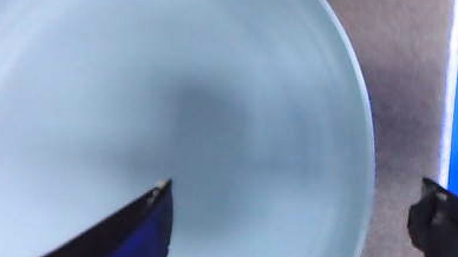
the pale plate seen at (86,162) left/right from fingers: 93 mm to the left
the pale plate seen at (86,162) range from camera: 239 mm
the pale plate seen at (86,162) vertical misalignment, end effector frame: 42 mm down
